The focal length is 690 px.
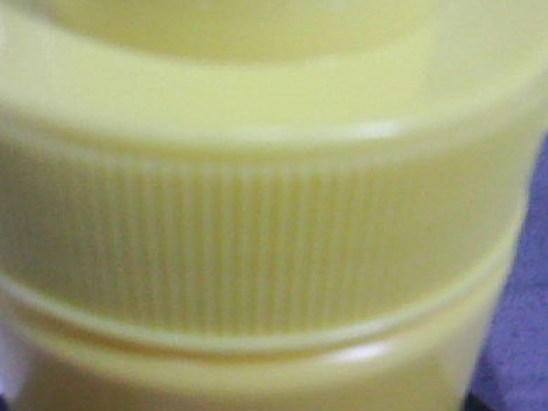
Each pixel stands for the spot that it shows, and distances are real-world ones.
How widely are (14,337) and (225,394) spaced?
0.022 m

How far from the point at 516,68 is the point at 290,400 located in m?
0.048

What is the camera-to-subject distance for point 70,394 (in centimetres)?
6.5

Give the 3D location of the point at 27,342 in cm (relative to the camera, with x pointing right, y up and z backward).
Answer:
(-2.3, -1.3, -6.4)

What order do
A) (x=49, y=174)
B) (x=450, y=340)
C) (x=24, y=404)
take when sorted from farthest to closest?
(x=450, y=340)
(x=24, y=404)
(x=49, y=174)

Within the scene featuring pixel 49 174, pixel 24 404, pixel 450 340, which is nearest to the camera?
pixel 49 174

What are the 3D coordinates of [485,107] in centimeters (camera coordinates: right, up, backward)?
(2.1, 1.0, -7.2)

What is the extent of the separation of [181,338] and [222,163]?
0.017 meters

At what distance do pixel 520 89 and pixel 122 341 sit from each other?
5.2cm

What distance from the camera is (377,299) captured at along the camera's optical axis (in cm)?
6.4

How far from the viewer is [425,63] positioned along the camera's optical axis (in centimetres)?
7.1

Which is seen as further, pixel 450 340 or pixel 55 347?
pixel 450 340

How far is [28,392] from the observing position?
7.0 cm

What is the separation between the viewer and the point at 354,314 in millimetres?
63

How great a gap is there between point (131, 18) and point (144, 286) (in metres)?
0.022

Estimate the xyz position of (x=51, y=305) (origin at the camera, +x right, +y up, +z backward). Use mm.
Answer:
(-20, -9, -61)

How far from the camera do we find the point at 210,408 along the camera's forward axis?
61 mm

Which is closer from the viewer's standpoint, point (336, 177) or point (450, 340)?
point (336, 177)

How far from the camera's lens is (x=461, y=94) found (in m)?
0.070

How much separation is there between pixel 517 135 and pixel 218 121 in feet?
0.143

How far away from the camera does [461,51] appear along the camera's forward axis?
77mm

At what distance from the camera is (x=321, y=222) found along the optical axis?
0.055m
